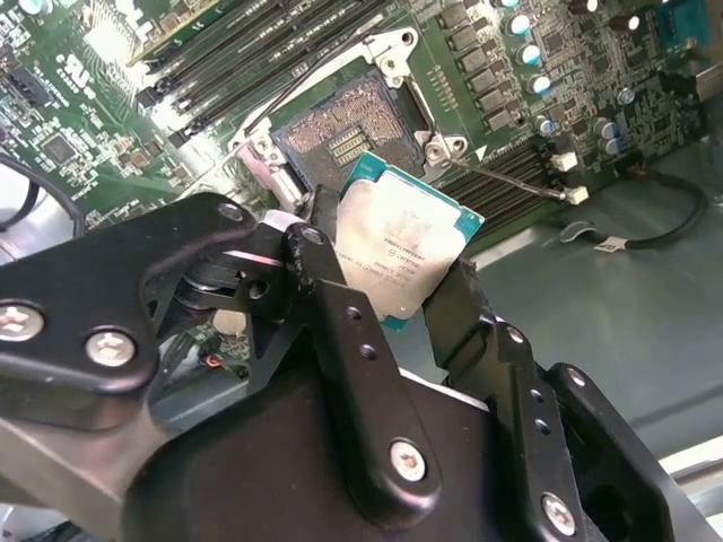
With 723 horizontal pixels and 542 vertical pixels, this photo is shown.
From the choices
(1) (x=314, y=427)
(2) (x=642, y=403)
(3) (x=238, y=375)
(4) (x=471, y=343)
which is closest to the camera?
(1) (x=314, y=427)

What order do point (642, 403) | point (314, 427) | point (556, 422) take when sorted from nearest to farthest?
point (314, 427) < point (556, 422) < point (642, 403)

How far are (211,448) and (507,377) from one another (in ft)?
0.21

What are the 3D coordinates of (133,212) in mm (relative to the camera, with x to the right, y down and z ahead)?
(-120, -30, 235)

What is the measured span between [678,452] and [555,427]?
66mm

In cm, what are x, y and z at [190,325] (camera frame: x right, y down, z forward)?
(-3.7, 1.3, 9.9)

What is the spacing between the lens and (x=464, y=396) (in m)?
0.09

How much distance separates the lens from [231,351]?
0.28 m

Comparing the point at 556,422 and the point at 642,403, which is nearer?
the point at 556,422

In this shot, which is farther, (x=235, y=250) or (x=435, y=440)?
(x=235, y=250)

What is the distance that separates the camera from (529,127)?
8.84 inches

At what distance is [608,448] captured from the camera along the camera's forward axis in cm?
9.6

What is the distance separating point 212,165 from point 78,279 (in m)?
0.17

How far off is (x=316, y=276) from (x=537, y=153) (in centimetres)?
17.6

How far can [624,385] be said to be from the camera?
16.0cm

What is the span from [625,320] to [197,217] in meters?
0.17

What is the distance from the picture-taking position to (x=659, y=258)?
0.19 m

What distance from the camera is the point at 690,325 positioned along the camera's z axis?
0.16m

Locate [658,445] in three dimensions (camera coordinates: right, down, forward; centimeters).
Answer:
(9.2, 5.4, 13.6)

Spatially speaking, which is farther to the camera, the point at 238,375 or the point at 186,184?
the point at 238,375

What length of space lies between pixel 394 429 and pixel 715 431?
0.12m

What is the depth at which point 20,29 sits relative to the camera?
19.1 cm

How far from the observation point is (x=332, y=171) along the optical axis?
22.8 centimetres
